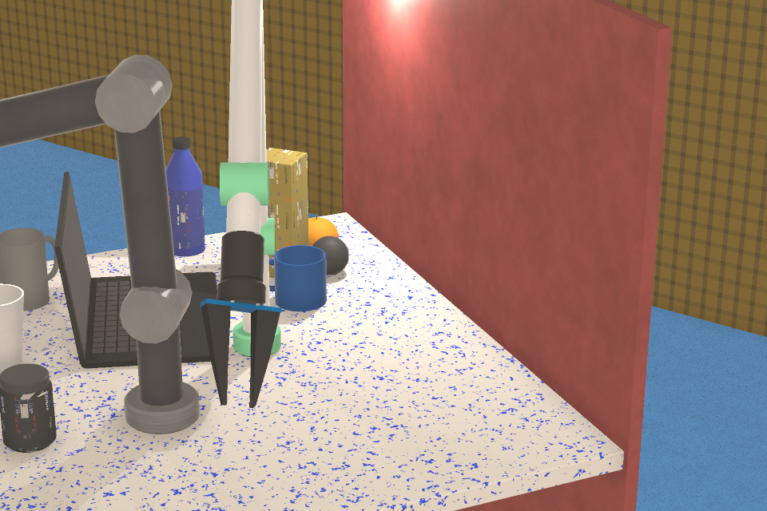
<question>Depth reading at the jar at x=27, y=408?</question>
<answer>About 2.21 metres</answer>
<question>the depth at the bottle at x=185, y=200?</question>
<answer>About 2.82 metres</answer>
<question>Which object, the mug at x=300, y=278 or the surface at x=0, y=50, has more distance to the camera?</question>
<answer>The surface at x=0, y=50</answer>
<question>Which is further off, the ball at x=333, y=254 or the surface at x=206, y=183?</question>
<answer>The surface at x=206, y=183</answer>
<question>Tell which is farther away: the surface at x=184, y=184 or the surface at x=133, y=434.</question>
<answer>The surface at x=184, y=184</answer>
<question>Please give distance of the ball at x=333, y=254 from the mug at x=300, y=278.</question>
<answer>About 0.13 metres</answer>
